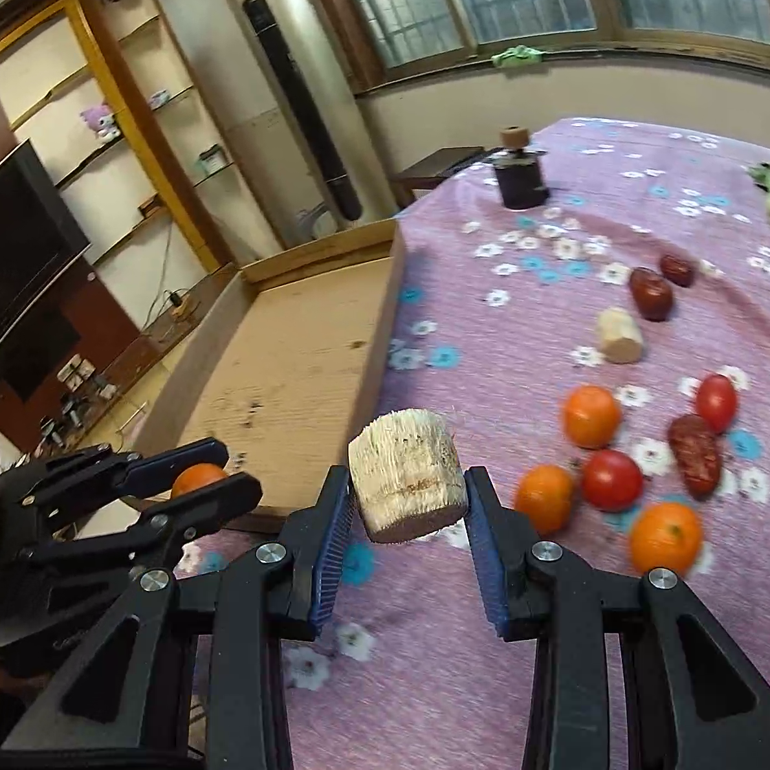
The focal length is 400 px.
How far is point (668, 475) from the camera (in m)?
0.171
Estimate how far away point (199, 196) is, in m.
1.710
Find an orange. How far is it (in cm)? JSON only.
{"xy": [666, 538], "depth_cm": 12.9}
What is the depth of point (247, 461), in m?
0.264
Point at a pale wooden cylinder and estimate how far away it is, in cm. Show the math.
Pixel: (403, 461)
Edge pixels: (355, 490), (457, 459)
Span in the image = sqrt((457 - 355)**2 + (490 - 459)**2) = 107 px
Real span ~ 3.0 cm
Distance from the camera = focal length * real span / span in the image = 400 * 3.0 / 107 = 11.2 cm
